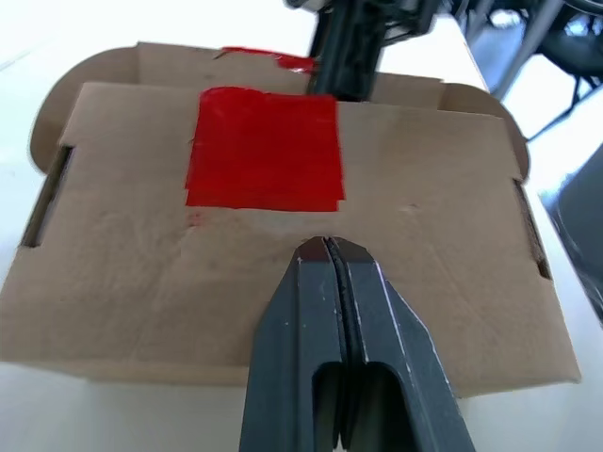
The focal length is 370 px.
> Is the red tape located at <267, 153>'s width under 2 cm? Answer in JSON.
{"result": false}
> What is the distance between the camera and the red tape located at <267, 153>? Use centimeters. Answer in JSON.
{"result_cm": 11.3}
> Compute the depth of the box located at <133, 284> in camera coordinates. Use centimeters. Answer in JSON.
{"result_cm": 9.3}
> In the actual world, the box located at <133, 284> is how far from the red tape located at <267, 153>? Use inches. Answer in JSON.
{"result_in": 2.1}
